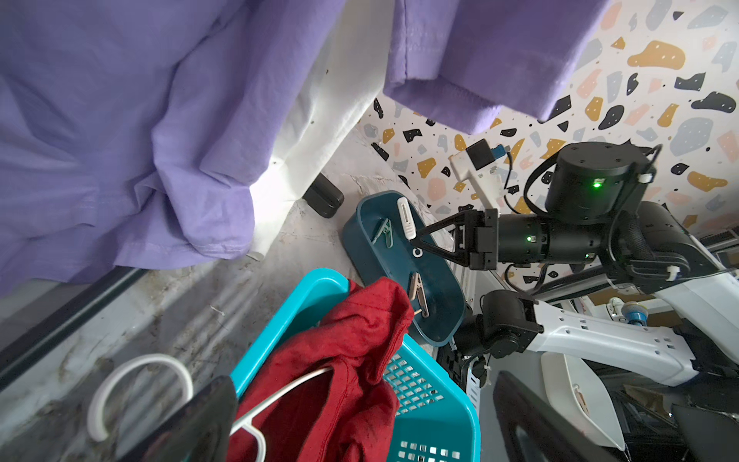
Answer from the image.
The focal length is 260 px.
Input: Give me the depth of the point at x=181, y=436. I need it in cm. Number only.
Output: 6.5
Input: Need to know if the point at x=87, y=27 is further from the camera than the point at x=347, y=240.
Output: Nope.
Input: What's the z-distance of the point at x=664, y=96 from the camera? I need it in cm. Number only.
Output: 45.7
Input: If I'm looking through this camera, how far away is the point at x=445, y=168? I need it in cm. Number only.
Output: 65.5
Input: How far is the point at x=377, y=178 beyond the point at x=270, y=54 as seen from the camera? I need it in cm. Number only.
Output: 42.3
